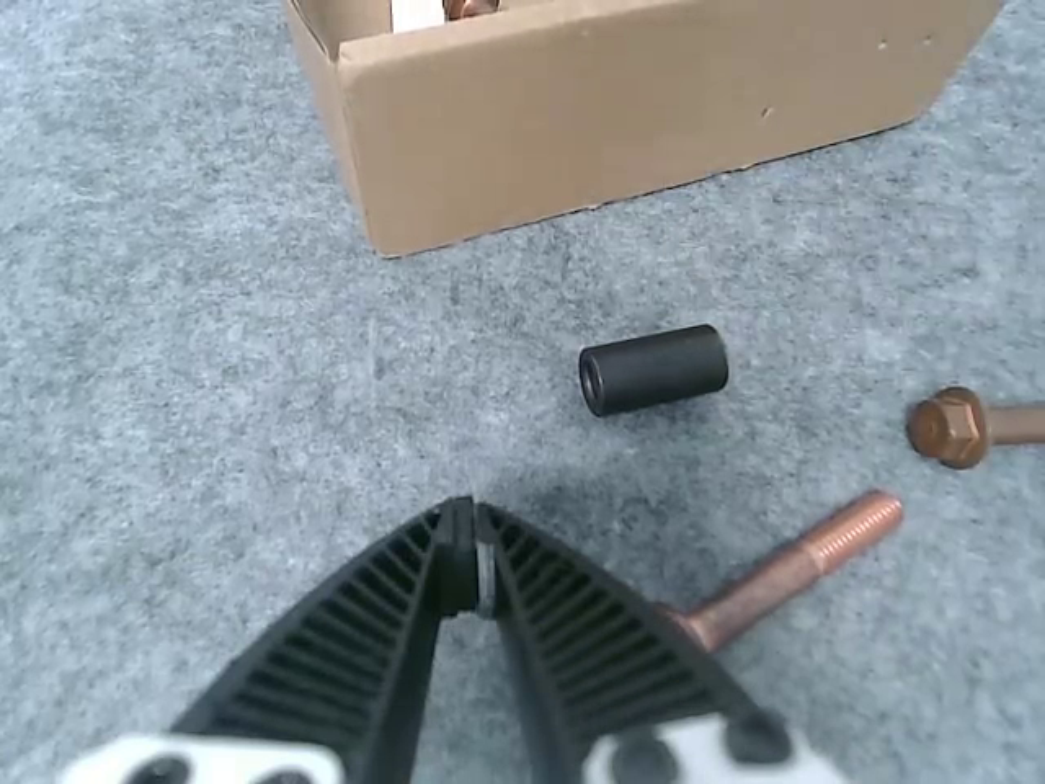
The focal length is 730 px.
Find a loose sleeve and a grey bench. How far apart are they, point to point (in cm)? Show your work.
Loose sleeve: pixel (655, 371), depth ≈ 18.2 cm
Grey bench: pixel (196, 327), depth ≈ 19.9 cm
Offset across the image ≈ 12.1 cm
Depth offset = 19.9 − 18.2 = 1.7 cm
Total distance = √(offset across the image² + depth offset²) = √(12.1² + 1.7²) = 12.2 cm
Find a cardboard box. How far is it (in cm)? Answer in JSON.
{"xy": [655, 97], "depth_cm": 19.1}
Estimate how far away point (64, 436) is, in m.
0.183
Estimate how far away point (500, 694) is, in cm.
16.2
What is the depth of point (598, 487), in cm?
18.4
